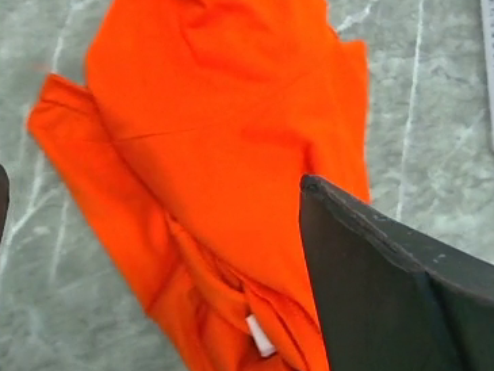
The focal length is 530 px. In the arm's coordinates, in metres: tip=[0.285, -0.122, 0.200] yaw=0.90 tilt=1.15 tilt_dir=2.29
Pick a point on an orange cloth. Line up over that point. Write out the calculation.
Orange cloth: at (223, 94)
Spot straight below the gripper: (43, 216)
Gap right in the picture ≈ 0.107 m
Gap up in the picture ≈ 0.082 m
Picture right, in the arm's axes = (cos(yaw), sin(yaw)) = (cos(0.90), sin(0.90)) = (0.622, 0.783)
Picture up, in the arm's axes = (-sin(yaw), cos(yaw)) = (-0.783, 0.622)
Move = gap right * picture right + gap up * picture up = 0.107 * (0.622, 0.783) + 0.082 * (-0.783, 0.622) = (0.002, 0.135) m
New position = tip + move = (0.285, -0.122) + (0.002, 0.135) = (0.287, 0.013) m
Length of the move = sqrt(0.002^2 + 0.135^2) = 0.135 m
Lined up already (within 0.02 m)? 0.135 >= 0.02, so no
